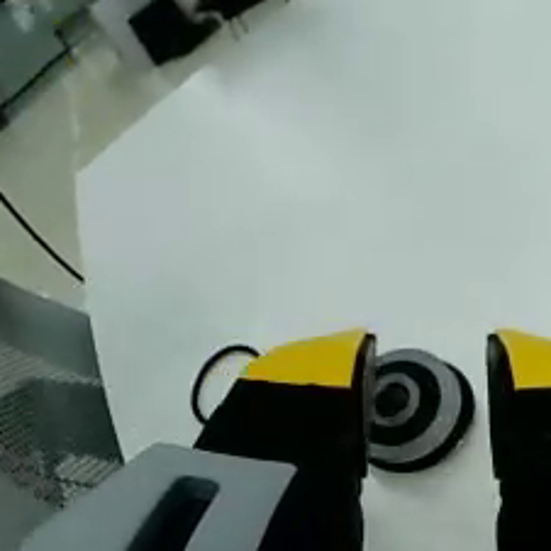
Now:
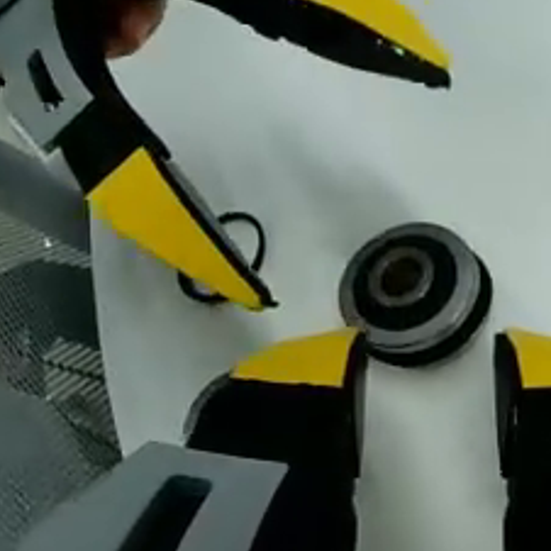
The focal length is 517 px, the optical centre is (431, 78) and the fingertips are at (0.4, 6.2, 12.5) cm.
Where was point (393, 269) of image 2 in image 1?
[385, 393]
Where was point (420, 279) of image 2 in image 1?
[409, 400]
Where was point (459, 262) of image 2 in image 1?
[442, 382]
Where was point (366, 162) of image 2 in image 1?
[345, 249]
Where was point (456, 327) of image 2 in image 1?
[444, 438]
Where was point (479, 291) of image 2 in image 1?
[461, 404]
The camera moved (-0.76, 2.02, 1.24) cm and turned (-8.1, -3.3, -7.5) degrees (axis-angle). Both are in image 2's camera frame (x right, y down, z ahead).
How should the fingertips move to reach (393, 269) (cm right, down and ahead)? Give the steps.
Match in image 1: (385, 393)
Lens distortion: too large to triangulate
Estimated depth ≈ 14.1 cm
Right of the camera ≈ -1.1 cm
Down from the camera ≈ 5.5 cm
From the fingertips = (right, down, depth) - fingertips = (-1.1, 5.5, 14.1) - (0.4, 6.2, 12.5) = (-1.5, -0.7, 1.6) cm
Between the fingers? no
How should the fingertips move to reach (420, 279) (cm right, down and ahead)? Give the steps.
Match in image 1: (409, 400)
Lens distortion: too large to triangulate
Estimated depth ≈ 13.7 cm
Right of the camera ≈ -0.3 cm
Down from the camera ≈ 5.6 cm
From the fingertips = (right, down, depth) - fingertips = (-0.3, 5.6, 13.7) - (0.4, 6.2, 12.5) = (-0.7, -0.6, 1.2) cm
Between the fingers? maybe
